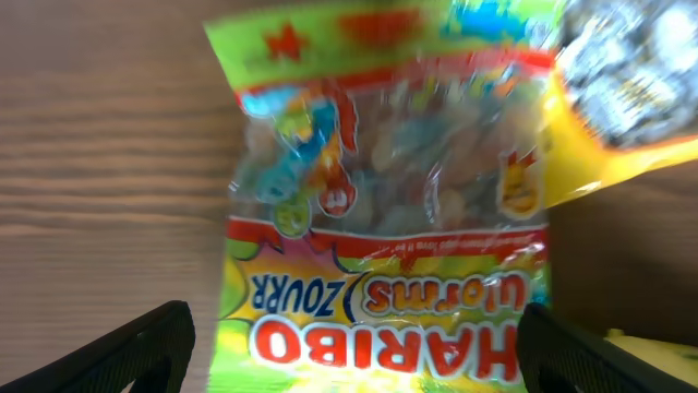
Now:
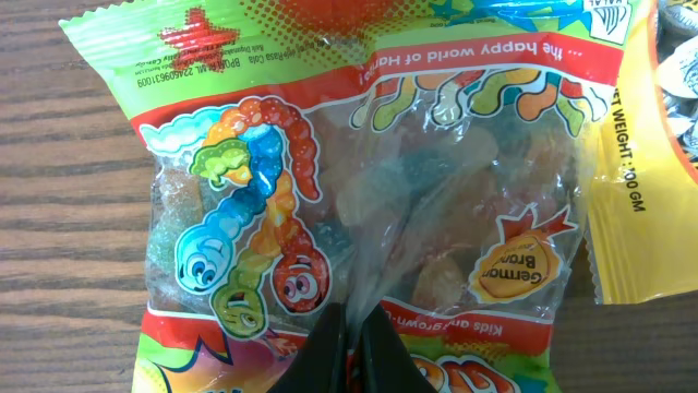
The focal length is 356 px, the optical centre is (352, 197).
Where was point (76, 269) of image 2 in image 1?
[167, 185]
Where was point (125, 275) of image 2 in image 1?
[203, 190]
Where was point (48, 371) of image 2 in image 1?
[147, 256]
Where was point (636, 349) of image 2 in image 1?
[559, 244]
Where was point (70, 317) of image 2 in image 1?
[162, 218]
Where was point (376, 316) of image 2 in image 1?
on the gripper
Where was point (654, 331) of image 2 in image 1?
[571, 232]
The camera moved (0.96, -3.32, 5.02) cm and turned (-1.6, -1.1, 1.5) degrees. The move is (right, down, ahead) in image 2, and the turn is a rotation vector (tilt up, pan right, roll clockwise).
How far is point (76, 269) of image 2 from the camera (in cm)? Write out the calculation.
Match in image 1: (167, 185)
Lens distortion: small
Without the rotation = (167, 185) rotated by (1.6, 1.1, -1.5) degrees = (175, 180)
Parallax in x = 175 - 76 = 99 px
Pixels from centre = 175 - 352 = -177 px
Depth = (focal length × move right - pixels from centre × move ahead) / parallax = (356 × 0.96 - (-177) × 5.02) / 99 = (341.76 - (-888.54)) / 99 = 1230.3 / 99 = 12.4 cm
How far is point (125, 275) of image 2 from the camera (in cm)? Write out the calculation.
Match in image 1: (203, 190)
Lens distortion: small
Without the rotation = (203, 190) rotated by (1.6, 1.1, -1.5) degrees = (211, 184)
Parallax in y = 184 - 275 = -91 px
Pixels from centre = 184 - 197 = -13 px
Depth = (focal length × move down - pixels from centre × move ahead) / parallax = (356 × (-3.32) - (-13) × 5.02) / (-91) = (-1181.92 - (-65.26)) / (-91) = -1116.66 / (-91) = 12.3 cm
